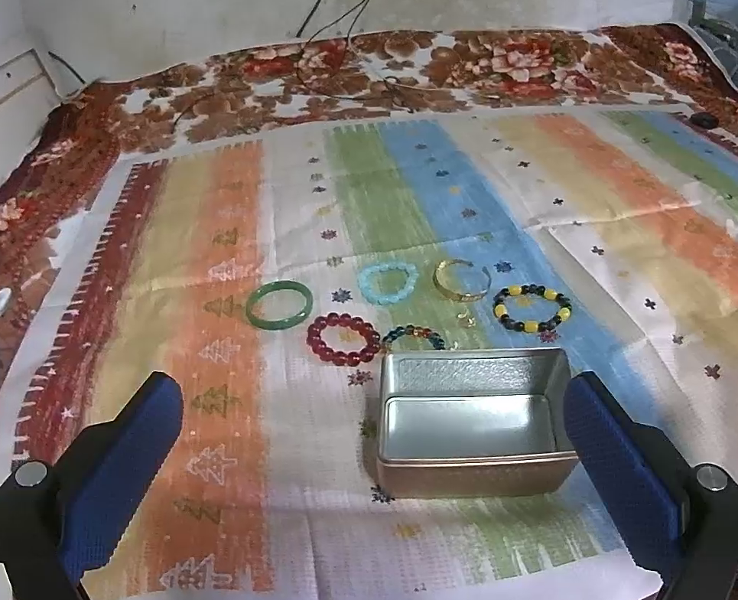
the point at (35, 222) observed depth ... 67 centimeters.
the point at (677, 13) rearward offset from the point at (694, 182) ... 49 centimeters.
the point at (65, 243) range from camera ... 63 centimeters.
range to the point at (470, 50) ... 108 centimeters.
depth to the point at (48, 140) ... 93 centimeters.
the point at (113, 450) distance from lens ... 8 centimeters.
